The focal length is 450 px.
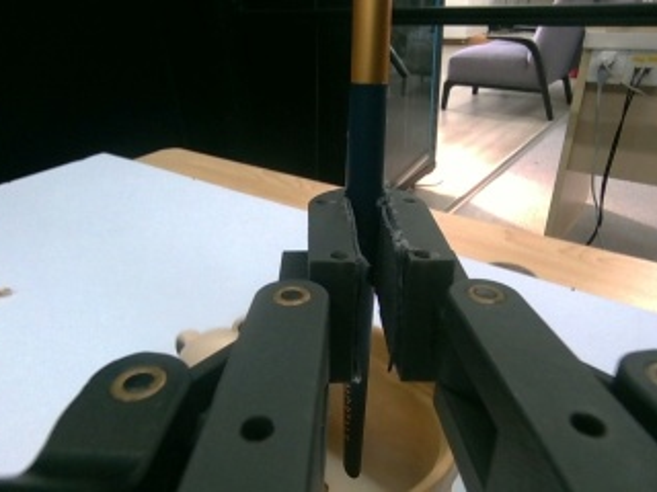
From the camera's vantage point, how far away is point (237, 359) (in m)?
0.06

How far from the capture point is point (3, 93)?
100.0 centimetres

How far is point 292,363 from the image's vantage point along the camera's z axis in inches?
2.39

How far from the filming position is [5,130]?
1017 mm

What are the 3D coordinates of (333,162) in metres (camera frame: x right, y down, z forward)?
(0.019, -0.289, 1.553)

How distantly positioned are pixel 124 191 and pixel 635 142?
128.5cm

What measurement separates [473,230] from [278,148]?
1232 millimetres

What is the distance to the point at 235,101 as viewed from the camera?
1538 millimetres

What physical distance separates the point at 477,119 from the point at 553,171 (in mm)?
1011

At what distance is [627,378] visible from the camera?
0.194 ft

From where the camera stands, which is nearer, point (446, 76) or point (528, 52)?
point (528, 52)

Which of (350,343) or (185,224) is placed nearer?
(350,343)

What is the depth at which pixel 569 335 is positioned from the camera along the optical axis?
0.849 ft

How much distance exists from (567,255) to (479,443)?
34.5 cm

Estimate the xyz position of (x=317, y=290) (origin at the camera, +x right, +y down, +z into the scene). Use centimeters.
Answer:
(-0.2, 0.8, 7.8)

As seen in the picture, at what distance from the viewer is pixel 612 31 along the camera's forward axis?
1.11m

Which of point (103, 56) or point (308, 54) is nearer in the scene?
point (103, 56)
